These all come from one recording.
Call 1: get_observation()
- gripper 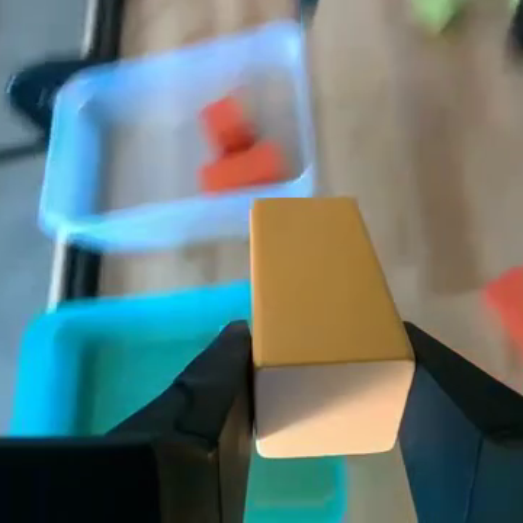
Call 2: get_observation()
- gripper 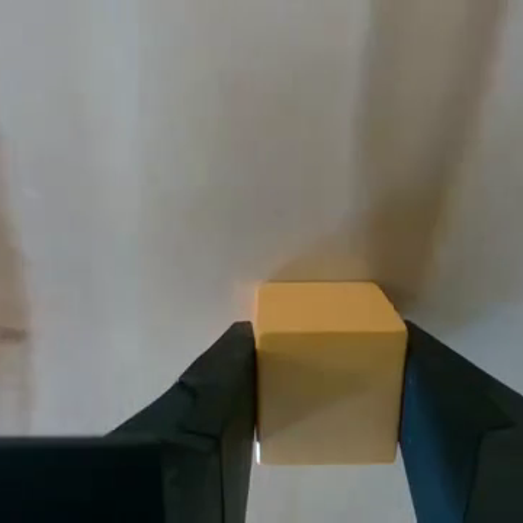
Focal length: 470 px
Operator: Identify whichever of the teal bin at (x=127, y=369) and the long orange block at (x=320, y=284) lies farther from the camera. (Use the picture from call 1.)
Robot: The teal bin is more distant.
